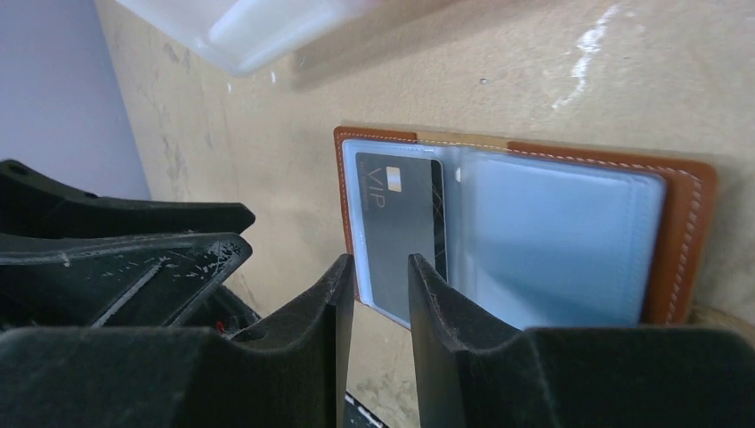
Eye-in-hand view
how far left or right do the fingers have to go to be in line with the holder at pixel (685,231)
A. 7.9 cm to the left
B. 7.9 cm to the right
B. 7.9 cm to the right

